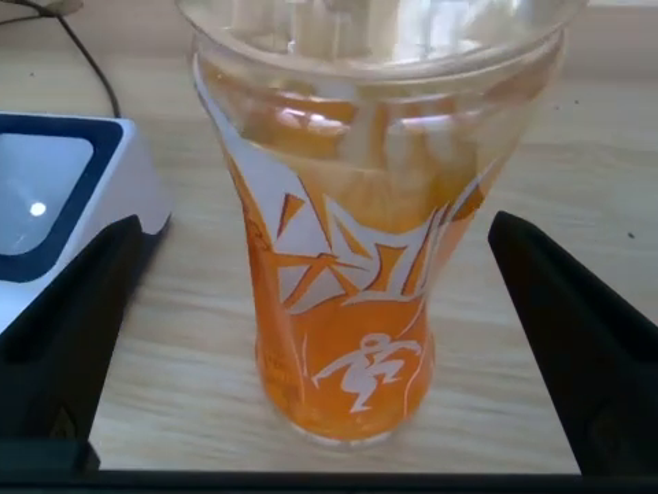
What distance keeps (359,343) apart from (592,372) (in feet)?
0.166

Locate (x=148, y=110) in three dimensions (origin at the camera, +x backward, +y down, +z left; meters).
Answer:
(-0.318, -0.101, 0.134)

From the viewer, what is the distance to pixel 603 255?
237mm

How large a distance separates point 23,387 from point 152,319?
0.154m

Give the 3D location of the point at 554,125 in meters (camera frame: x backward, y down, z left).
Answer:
(-0.298, -0.077, -0.142)

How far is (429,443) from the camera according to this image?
0.598 feet

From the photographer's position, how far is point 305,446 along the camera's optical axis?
181 mm

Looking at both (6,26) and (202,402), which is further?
(6,26)

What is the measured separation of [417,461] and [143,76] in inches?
13.17

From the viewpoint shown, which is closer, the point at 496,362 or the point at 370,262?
the point at 370,262

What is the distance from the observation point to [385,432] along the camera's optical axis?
16.6cm

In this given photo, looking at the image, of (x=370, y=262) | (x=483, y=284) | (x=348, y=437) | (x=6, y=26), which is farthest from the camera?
(x=6, y=26)

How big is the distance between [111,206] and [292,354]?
11.7 centimetres

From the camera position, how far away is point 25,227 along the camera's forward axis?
0.170m

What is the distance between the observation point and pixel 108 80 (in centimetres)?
34.7

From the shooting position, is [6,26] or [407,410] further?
[6,26]

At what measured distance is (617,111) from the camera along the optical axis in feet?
1.000

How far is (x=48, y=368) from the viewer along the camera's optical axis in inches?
2.76

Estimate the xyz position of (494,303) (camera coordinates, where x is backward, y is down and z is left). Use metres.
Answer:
(-0.220, 0.027, -0.077)

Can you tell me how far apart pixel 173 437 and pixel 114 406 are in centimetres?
3.1

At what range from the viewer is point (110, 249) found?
0.324 feet

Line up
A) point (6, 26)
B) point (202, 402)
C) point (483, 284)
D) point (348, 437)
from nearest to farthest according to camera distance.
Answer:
1. point (348, 437)
2. point (202, 402)
3. point (483, 284)
4. point (6, 26)

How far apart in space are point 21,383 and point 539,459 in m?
0.182
